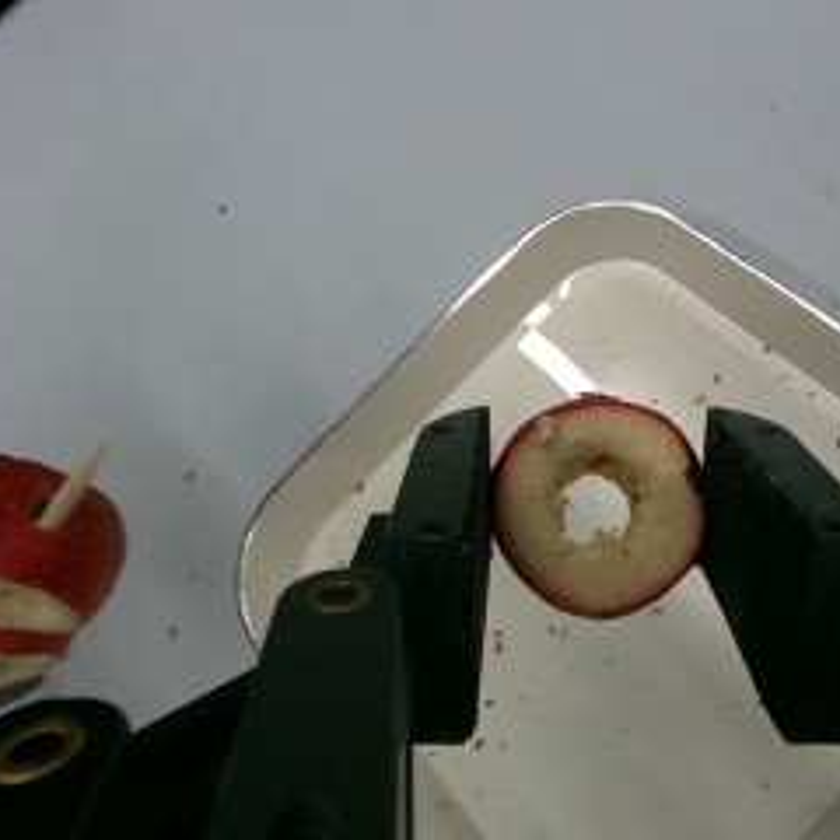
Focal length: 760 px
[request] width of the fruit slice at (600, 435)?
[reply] About 2.3cm.
